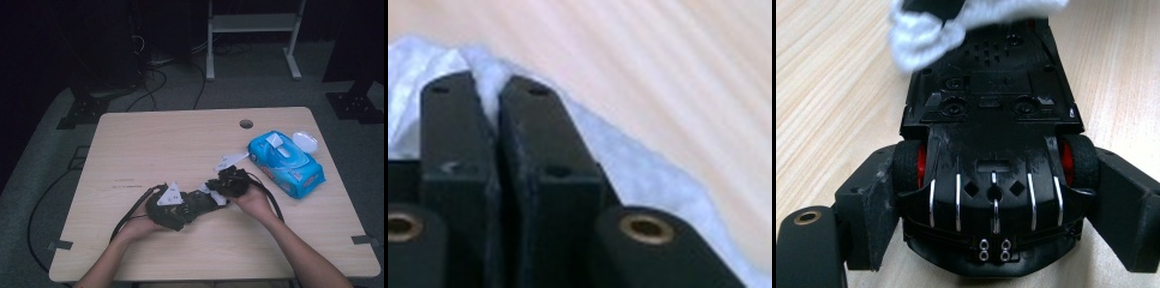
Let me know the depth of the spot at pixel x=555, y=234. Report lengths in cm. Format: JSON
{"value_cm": 7.6}
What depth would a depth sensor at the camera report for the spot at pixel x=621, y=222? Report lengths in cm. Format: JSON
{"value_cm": 7.3}
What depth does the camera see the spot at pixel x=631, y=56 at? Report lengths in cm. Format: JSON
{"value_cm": 17.1}
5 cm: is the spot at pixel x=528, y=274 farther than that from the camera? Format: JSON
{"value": true}
